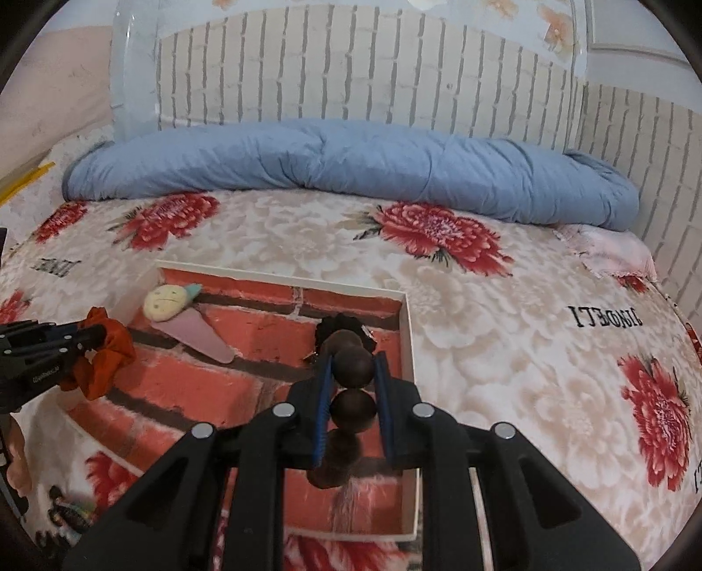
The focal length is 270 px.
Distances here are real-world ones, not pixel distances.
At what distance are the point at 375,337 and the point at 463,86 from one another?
98.9 cm

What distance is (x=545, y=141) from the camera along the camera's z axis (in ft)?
2.632

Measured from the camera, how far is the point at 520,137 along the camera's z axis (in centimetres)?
81.7

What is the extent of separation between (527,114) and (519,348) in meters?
1.040

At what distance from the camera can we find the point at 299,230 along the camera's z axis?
1.462 ft

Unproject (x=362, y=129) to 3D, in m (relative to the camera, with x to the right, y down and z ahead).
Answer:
(0.028, -0.417, 0.623)

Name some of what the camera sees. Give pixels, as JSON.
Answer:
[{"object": "dark wooden bead bracelet", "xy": [351, 406]}]

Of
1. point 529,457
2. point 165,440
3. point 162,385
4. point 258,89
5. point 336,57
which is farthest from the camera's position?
point 258,89

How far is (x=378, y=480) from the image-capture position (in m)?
0.168

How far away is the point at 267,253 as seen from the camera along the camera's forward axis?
38.3 cm

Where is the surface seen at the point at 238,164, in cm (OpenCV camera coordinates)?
(-26.7, -28.9, 54.7)

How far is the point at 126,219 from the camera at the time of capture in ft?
1.530

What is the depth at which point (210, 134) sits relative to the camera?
58.8 cm

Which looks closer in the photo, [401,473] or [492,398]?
[401,473]

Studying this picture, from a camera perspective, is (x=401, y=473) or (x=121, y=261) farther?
(x=121, y=261)

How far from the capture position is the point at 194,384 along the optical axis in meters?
0.210

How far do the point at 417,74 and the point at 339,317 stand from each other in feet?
3.076

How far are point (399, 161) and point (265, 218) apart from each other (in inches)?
12.56
